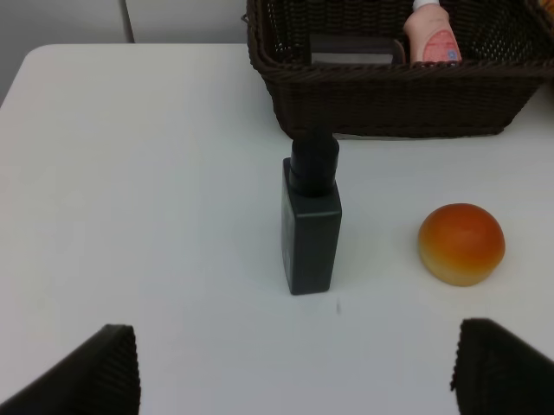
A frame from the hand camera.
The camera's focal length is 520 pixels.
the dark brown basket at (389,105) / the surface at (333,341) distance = 9.0 inches
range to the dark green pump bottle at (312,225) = 14.1 inches
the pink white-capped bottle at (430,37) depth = 21.6 inches
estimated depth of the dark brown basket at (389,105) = 19.5 inches
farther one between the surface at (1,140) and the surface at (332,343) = The surface at (1,140)
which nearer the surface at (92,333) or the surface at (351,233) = The surface at (92,333)
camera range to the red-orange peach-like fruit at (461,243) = 16.4 inches
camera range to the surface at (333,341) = 15.9 inches
